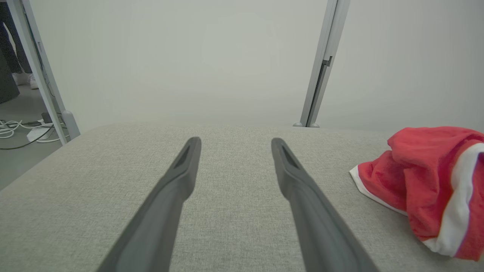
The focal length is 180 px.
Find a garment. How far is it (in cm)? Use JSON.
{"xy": [422, 180], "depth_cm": 19.1}
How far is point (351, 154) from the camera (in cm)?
34.0
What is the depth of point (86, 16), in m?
0.572
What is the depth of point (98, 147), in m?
0.339
